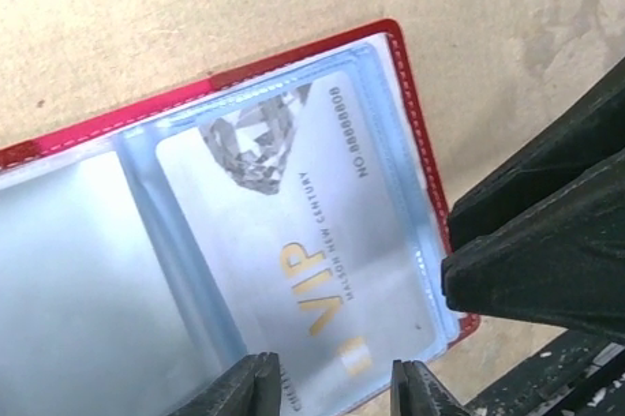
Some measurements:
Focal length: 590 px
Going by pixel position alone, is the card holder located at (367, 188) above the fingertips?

Yes.

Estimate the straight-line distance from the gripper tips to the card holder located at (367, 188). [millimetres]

52 millimetres.

